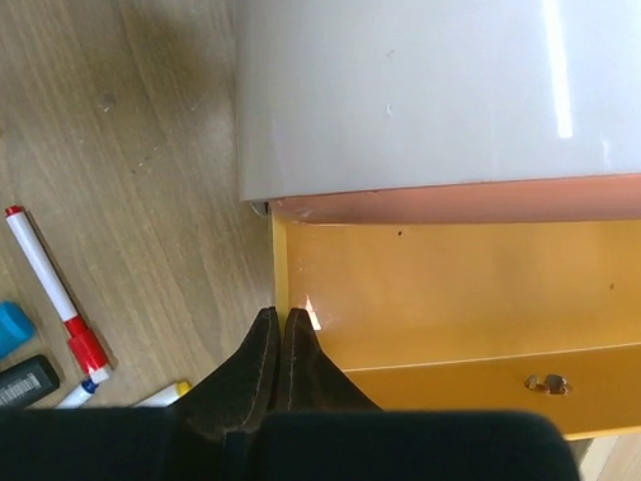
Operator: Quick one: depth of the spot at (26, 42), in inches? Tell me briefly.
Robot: In camera coordinates, the spot at (26, 42) has a depth of 10.8 in.
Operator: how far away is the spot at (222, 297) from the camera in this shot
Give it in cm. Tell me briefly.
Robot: From the lens, the spot at (222, 297) is about 30.6 cm away.
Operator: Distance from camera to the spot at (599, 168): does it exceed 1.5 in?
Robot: yes
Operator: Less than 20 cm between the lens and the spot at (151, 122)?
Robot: no
